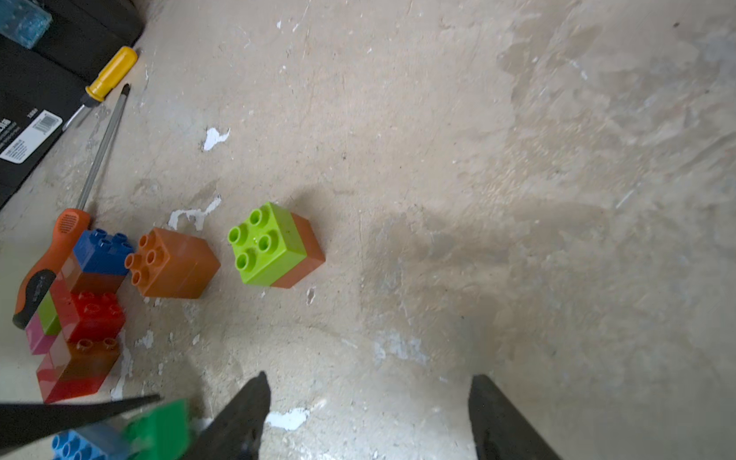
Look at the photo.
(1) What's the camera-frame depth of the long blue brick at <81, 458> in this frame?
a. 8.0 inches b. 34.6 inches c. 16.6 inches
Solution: a
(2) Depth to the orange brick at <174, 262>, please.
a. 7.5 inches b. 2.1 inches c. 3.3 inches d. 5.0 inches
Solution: a
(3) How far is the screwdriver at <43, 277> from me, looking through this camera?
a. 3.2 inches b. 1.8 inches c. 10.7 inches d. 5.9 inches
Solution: c
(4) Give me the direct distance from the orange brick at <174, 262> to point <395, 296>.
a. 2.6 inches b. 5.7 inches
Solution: b
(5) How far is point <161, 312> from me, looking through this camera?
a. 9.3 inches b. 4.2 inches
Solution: a
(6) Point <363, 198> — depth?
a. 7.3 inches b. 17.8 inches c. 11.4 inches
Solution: a
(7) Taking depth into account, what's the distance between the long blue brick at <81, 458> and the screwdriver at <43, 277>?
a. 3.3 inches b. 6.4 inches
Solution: b
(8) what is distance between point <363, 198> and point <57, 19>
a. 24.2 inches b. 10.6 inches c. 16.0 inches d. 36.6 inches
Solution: c
